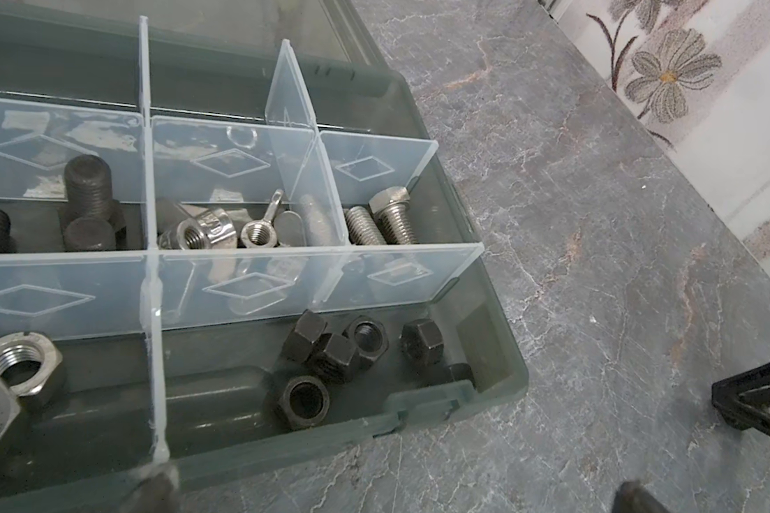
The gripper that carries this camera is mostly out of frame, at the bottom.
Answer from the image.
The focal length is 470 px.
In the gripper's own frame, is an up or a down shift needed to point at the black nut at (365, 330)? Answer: down
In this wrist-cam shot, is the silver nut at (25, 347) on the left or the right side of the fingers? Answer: left
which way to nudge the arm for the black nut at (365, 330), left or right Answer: left
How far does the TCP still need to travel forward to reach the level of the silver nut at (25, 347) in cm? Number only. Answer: 7.0
